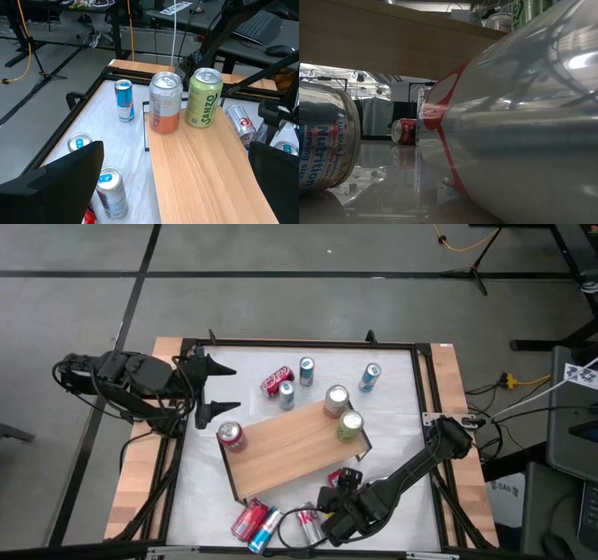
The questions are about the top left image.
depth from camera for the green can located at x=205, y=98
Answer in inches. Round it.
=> It's about 16 inches away.
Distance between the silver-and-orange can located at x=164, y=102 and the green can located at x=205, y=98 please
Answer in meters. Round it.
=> Straight line: 0.08 meters.
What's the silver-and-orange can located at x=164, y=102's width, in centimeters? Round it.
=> Somewhere near 6 centimeters.
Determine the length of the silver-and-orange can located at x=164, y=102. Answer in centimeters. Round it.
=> I'd put the silver-and-orange can located at x=164, y=102 at 13 centimeters.
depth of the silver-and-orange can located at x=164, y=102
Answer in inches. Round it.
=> Roughly 15 inches from the viewpoint.
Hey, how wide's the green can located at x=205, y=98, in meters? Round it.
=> My estimate is 0.06 meters.
